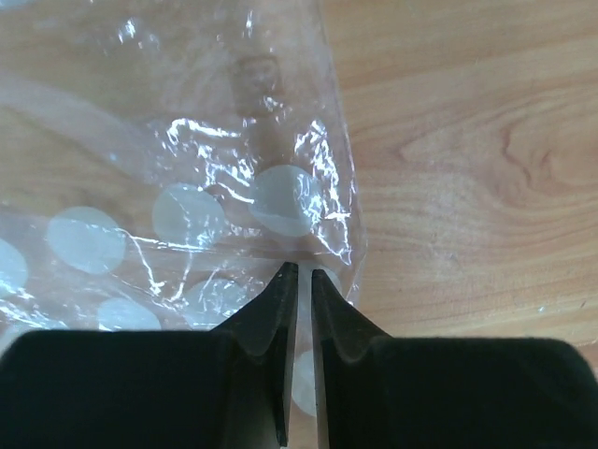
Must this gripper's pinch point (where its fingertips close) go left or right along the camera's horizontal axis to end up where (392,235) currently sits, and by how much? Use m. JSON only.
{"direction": "right", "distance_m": 0.037}

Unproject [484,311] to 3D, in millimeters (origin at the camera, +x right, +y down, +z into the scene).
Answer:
(79, 37, 159)

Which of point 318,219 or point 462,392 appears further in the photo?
point 318,219

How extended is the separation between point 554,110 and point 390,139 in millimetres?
60

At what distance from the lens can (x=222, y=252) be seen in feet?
0.505

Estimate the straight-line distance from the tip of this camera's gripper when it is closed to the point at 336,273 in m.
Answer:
0.015

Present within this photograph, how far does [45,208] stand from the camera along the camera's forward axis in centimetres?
15.1

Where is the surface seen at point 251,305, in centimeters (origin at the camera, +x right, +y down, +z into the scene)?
(-1.4, 2.1, 9.9)

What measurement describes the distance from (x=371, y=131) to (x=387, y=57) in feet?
0.085

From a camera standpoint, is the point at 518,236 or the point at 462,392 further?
the point at 518,236

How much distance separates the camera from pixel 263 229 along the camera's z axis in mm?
150

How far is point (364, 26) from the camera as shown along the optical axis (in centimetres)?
12.6

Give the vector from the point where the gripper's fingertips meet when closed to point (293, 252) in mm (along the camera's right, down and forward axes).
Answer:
(-4, -8, 3)

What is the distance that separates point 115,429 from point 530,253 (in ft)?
0.532

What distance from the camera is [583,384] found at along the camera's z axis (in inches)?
1.26

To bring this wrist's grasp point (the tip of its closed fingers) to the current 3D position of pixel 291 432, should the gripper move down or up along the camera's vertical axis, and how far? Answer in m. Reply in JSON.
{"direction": "down", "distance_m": 0.085}

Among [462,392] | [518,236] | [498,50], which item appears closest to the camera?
[462,392]

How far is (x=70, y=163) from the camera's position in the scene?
0.475ft

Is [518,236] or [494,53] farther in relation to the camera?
[518,236]

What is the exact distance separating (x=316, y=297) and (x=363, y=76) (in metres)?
0.080

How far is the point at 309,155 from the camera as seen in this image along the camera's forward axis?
0.140m

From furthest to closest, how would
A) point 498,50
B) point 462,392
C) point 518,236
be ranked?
point 518,236 > point 498,50 > point 462,392

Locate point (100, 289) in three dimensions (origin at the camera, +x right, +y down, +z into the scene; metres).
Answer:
(-0.091, 0.027, 0.161)

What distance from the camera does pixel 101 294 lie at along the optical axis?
16.2cm

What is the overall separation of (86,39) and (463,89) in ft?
0.453

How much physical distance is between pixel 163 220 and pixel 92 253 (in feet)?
0.120

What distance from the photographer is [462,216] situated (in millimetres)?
146
